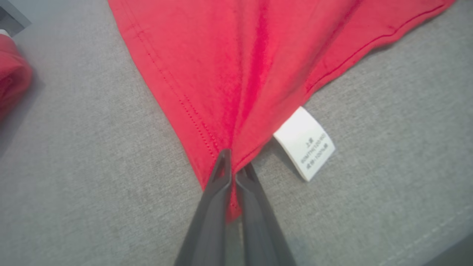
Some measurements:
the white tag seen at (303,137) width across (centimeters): 3
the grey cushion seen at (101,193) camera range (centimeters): 11
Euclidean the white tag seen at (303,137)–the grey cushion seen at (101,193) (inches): 5
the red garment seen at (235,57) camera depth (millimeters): 121
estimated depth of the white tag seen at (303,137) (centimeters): 9
